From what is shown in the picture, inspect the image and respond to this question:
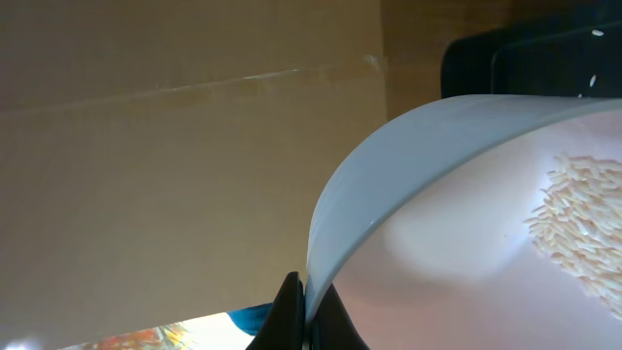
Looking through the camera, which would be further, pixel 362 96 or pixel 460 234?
pixel 362 96

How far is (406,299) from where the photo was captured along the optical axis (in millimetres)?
147

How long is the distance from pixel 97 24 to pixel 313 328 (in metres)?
0.513

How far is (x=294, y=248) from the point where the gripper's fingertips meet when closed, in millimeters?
479

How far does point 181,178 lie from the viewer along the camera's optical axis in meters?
0.497

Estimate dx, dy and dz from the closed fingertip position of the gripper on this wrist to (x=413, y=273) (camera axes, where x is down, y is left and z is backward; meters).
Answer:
(0.012, -0.049, -0.054)

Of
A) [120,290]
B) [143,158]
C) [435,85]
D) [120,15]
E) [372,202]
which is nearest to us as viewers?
[372,202]

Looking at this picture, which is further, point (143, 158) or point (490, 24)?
point (143, 158)

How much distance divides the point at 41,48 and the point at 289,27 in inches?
13.14

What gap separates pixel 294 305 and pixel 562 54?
237mm

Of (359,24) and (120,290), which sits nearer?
(359,24)

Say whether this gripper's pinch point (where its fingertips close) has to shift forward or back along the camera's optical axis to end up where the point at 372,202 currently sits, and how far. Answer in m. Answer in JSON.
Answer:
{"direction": "back", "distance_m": 0.018}

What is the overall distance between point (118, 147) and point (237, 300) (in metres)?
0.329

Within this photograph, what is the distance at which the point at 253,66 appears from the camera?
1.534 ft

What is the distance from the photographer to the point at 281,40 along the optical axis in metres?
0.463

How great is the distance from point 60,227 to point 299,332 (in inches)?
22.66

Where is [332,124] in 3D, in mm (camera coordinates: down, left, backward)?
(-84, -34, -513)

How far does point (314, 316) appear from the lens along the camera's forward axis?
6.9cm

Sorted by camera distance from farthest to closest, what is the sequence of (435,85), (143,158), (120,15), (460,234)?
(143,158) → (120,15) → (435,85) → (460,234)

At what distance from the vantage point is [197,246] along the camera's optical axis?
0.532 m

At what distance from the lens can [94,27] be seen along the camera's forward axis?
420 millimetres

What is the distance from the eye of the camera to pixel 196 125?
1.569 ft

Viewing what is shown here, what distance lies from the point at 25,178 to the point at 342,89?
19.32 inches

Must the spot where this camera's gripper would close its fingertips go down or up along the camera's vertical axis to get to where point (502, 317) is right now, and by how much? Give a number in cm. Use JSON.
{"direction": "down", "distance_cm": 2.9}

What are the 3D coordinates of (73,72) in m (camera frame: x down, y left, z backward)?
(-0.144, 0.330, -0.431)

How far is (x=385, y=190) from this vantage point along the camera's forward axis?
77 millimetres

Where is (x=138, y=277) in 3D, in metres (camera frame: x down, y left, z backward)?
(0.171, 0.294, -0.529)
